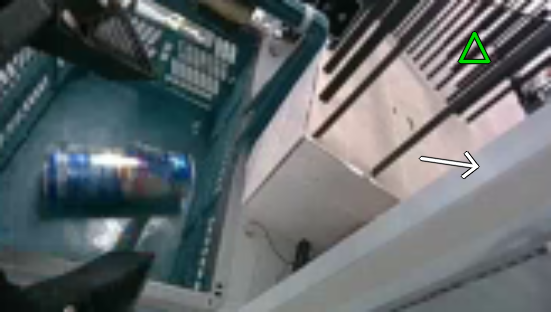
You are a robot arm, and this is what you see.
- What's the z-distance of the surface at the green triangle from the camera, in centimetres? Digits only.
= 329.5
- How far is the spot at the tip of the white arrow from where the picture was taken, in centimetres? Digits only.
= 27.5
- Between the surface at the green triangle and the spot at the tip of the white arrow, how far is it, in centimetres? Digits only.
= 367.1
